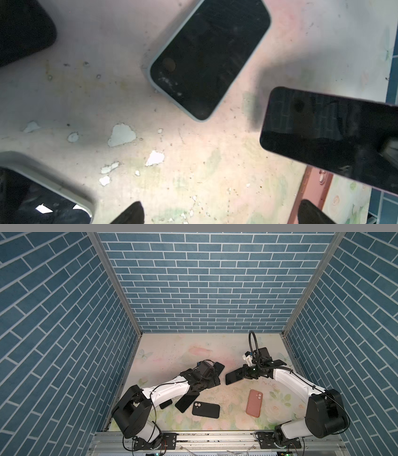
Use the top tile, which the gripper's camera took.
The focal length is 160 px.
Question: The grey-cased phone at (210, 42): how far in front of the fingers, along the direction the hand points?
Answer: About 10.8 centimeters, forward only.

